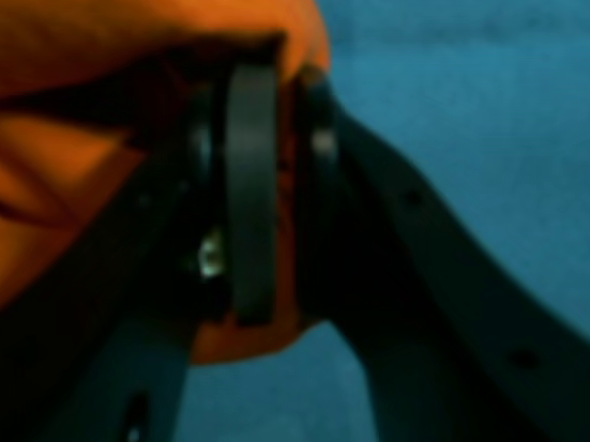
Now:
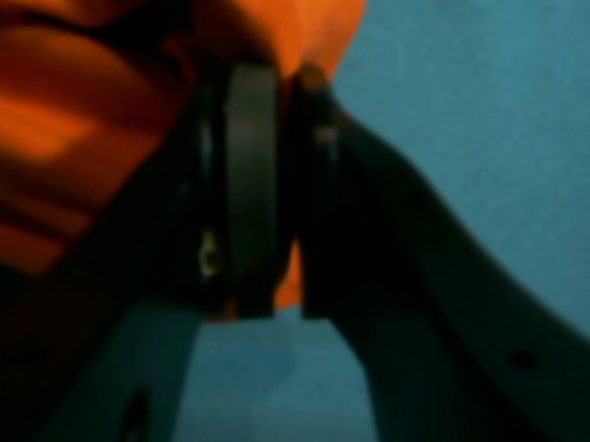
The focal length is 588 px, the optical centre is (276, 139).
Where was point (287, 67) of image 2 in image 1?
on the gripper
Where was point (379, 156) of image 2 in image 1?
on the gripper
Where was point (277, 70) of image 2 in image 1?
on the gripper
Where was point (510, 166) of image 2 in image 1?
out of view
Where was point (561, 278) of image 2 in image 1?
out of view
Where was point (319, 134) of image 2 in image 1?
on the gripper
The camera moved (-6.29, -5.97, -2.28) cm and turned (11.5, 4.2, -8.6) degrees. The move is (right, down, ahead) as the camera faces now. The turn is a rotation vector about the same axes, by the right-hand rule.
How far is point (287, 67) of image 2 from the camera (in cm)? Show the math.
Match in image 1: it moves with the camera, so can't triangulate
Estimated depth ≈ 11.1 cm
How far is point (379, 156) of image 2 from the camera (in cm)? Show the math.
Match in image 1: it moves with the camera, so can't triangulate
Estimated depth ≈ 8.8 cm
